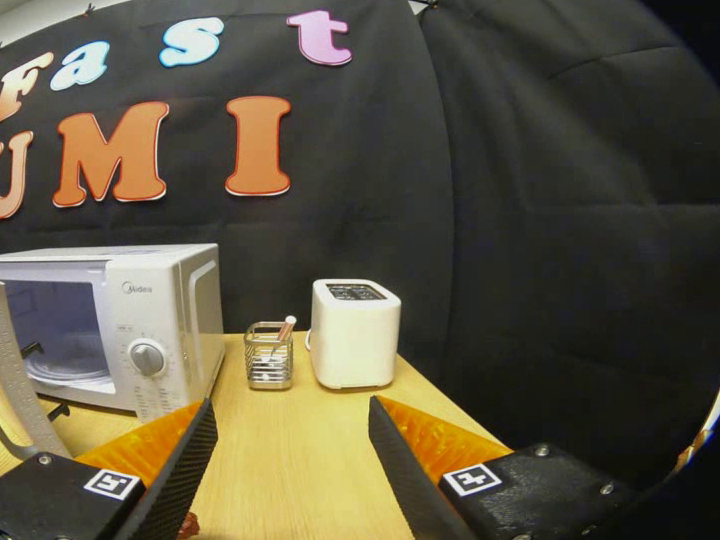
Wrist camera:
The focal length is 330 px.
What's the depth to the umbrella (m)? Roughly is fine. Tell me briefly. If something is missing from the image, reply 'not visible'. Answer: not visible
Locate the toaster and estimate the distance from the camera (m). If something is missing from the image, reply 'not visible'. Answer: (355, 333), 0.43 m
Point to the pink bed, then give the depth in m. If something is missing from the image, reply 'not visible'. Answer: not visible
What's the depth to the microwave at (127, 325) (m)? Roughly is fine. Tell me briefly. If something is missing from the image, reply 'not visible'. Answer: 0.25 m or so.
